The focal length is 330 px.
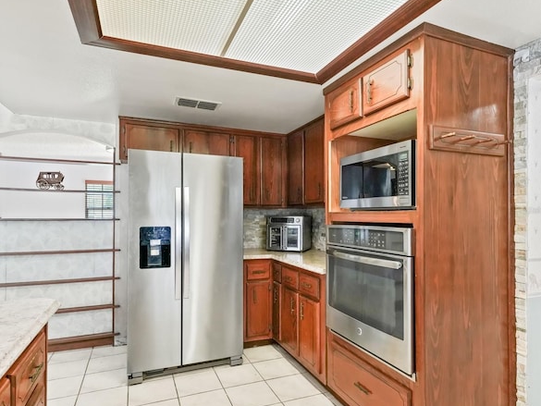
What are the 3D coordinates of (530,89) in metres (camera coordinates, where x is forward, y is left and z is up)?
(1.85, -1.42, 0.62)

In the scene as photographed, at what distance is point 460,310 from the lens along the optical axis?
1704mm

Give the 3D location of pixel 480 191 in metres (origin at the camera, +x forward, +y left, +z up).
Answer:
(1.79, -1.12, 0.06)

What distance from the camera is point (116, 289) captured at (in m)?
3.46

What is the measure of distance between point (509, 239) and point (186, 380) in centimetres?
247

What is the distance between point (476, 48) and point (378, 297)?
1441 millimetres

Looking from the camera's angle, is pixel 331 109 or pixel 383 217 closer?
pixel 383 217

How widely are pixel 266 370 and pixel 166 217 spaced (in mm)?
1541

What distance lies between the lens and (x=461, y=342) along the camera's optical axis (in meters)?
1.70

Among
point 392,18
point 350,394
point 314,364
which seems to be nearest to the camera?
point 392,18

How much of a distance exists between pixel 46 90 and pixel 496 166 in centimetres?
312

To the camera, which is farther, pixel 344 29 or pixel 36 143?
pixel 36 143

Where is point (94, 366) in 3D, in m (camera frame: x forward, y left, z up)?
(2.86, 1.54, -1.44)

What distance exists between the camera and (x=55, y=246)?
3255mm

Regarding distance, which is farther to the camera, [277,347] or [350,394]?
[277,347]

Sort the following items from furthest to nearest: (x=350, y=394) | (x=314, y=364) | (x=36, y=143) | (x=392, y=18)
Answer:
1. (x=36, y=143)
2. (x=314, y=364)
3. (x=350, y=394)
4. (x=392, y=18)

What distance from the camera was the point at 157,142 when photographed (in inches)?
133

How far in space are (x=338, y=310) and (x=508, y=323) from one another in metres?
0.94

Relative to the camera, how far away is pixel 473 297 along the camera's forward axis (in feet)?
5.73

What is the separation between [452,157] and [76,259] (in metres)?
3.43

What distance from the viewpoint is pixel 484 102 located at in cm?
183

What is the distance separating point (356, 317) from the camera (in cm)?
205

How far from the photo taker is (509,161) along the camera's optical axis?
189cm
